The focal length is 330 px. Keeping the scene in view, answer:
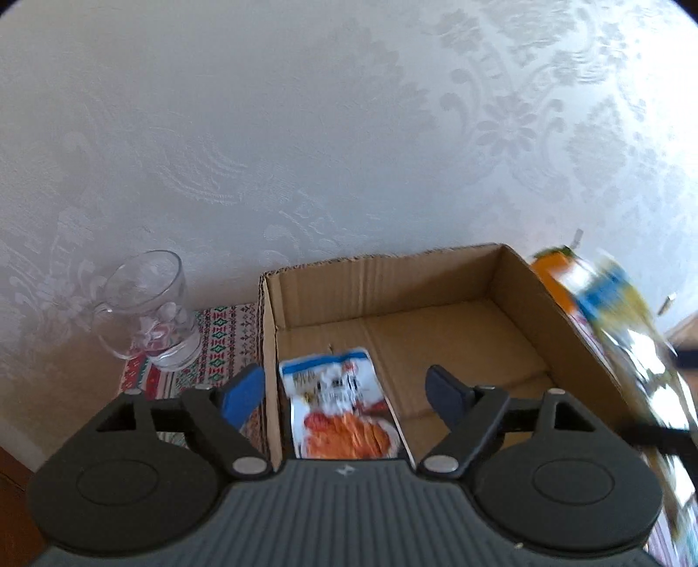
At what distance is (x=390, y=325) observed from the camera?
0.319 m

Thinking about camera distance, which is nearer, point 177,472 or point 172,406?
point 177,472

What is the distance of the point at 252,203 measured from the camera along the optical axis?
279 mm

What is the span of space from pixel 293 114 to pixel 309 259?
0.146 m

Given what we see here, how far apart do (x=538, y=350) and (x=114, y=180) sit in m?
0.428

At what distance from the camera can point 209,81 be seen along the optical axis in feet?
0.664

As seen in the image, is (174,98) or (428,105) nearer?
(174,98)

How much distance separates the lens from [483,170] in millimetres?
304

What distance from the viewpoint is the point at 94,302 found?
0.296m

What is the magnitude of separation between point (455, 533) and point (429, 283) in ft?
0.949

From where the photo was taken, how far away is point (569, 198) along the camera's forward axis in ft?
1.144

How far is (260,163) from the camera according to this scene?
258 millimetres

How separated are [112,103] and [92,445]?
27.0 cm

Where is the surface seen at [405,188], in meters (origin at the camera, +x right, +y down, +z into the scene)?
(0.059, -0.100, 0.301)

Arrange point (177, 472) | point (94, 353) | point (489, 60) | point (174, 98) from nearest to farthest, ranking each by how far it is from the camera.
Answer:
point (177, 472)
point (174, 98)
point (489, 60)
point (94, 353)

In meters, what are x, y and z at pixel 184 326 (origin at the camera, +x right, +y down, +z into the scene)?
(-0.148, 0.032, 0.274)

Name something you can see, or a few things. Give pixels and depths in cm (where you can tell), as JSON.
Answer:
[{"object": "white pouch", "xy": [340, 414], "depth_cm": 22.2}, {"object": "wall", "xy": [305, 131], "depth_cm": 24.8}, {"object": "patterned cloth", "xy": [222, 336], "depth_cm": 31.4}, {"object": "glass mug", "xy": [146, 309]}, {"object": "open box", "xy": [384, 278], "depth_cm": 30.1}, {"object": "orange", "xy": [556, 272], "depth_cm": 30.8}]

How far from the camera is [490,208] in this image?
33.5cm
